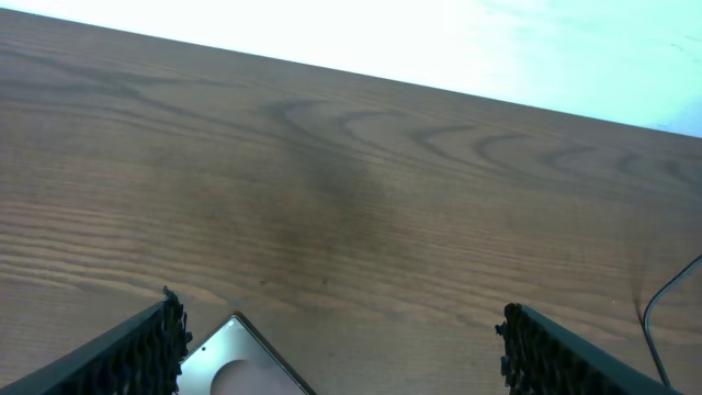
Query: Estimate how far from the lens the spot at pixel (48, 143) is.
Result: I'd say 39.3 cm.
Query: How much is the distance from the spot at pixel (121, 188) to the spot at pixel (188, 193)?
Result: About 6.9 cm, straight-line.
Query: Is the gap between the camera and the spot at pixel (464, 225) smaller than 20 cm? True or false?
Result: False.
